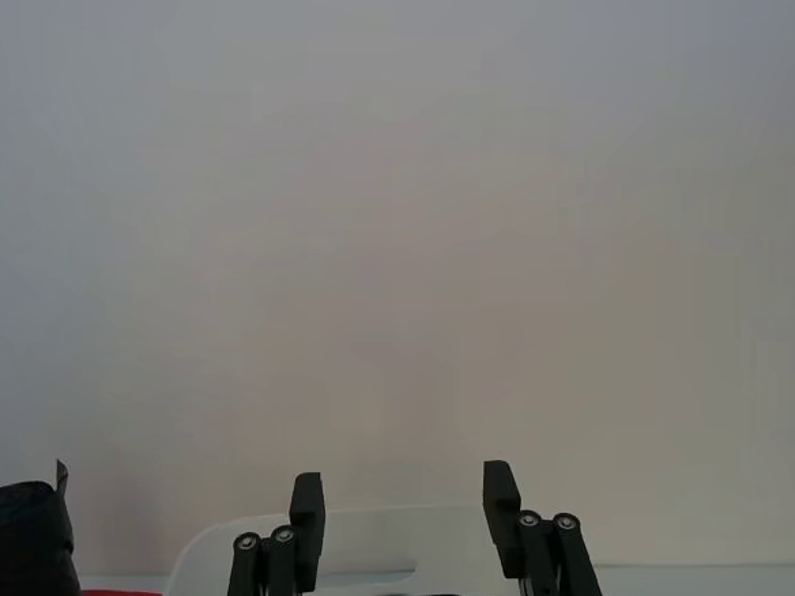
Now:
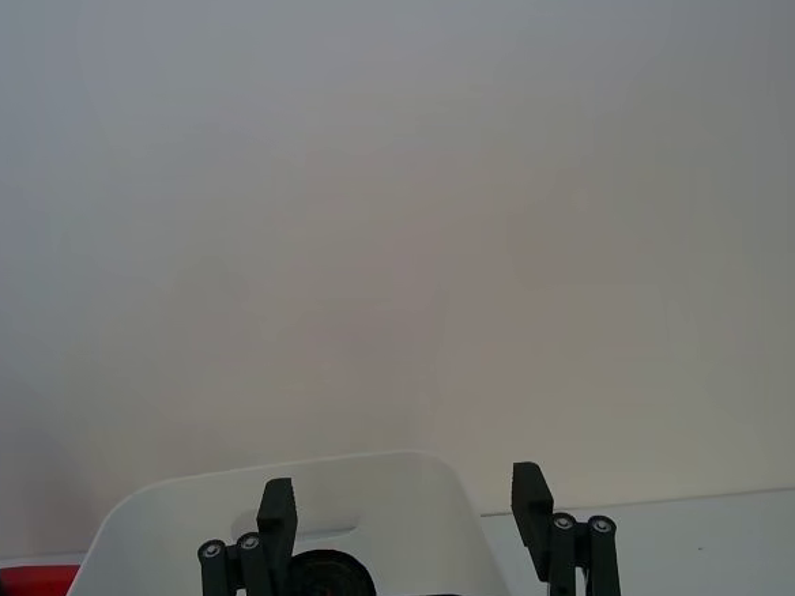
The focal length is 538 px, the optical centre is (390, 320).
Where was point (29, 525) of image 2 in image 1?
[101, 546]
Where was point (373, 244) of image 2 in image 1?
[439, 297]
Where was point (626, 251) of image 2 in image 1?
[688, 310]
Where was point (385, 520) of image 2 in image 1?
[442, 566]
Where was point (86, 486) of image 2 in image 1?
[155, 512]
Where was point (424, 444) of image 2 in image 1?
[478, 489]
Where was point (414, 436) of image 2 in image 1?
[469, 481]
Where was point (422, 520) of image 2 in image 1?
[479, 568]
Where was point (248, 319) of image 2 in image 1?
[317, 363]
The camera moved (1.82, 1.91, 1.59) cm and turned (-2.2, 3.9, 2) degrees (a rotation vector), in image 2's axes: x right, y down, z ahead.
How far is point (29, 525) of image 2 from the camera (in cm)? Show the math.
Same point in image 1: (101, 546)
Lens distortion: small
With the camera's turn undone = (101, 546) rotated by (2.2, -3.9, -2) degrees = (65, 541)
Disparity in x = 65 − 29 = 36 px
Pixels from centre = 65 − 390 = -325 px
Depth = (focal length × move right − pixels from centre × move ahead) ÷ disparity = (538 × 1.82 − (-325) × 1.59) ÷ 36 = (979.16 − (-516.75)) ÷ 36 = 1495.91 ÷ 36 = 41.6 cm
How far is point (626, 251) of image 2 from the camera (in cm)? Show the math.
Same point in image 1: (688, 310)
Lens distortion: small
With the camera's turn undone = (688, 310) rotated by (2.2, -3.9, -2) degrees = (641, 281)
Disparity in y = 281 − 251 = 30 px
Pixels from centre = 281 − 320 = -39 px
Depth = (focal length × move down − pixels from centre × move ahead) ÷ disparity = (538 × 1.91 − (-39) × 1.59) ÷ 30 = (1027.58 − (-62.01)) ÷ 30 = 1089.59 ÷ 30 = 36.3 cm
